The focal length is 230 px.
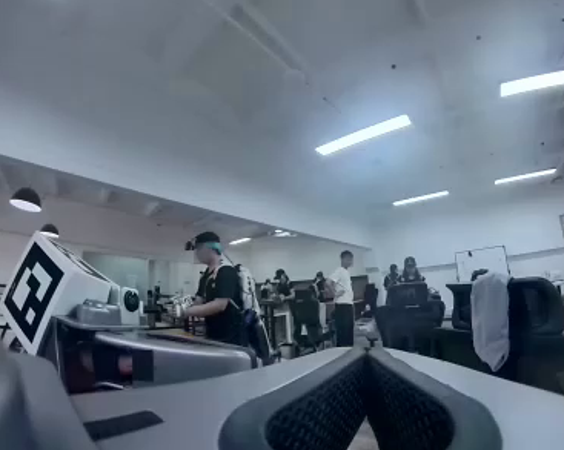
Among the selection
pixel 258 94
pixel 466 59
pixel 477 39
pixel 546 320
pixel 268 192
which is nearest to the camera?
pixel 546 320

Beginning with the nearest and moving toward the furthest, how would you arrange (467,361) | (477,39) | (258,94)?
(467,361) < (477,39) < (258,94)

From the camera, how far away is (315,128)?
3.746 m

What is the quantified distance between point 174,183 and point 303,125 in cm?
212.6

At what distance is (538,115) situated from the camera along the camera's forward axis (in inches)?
80.25

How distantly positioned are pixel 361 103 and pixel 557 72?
252.6cm

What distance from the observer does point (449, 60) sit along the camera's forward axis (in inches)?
80.16

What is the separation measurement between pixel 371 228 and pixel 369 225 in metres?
0.095

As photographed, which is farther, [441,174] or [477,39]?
[441,174]

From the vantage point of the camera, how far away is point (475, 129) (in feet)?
9.494

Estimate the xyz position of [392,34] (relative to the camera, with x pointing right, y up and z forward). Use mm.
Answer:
(1049, 2202, 2023)

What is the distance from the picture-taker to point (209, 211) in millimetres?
3737

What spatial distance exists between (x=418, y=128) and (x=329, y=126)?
1511 mm

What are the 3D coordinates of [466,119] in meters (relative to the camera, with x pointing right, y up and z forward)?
(2.790, 1.814, 2.758)

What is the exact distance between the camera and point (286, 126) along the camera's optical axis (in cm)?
381.1

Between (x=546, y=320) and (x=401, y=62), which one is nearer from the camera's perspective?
(x=546, y=320)

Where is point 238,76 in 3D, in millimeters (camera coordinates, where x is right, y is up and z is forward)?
(-677, 1959, 2984)

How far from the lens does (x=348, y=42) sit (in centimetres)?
228.1

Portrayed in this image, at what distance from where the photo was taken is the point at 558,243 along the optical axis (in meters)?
2.616

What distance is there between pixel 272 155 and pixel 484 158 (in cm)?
436.0

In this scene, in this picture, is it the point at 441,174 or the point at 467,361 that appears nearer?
the point at 467,361

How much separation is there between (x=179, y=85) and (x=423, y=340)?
4.190m

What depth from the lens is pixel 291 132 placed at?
394.1cm
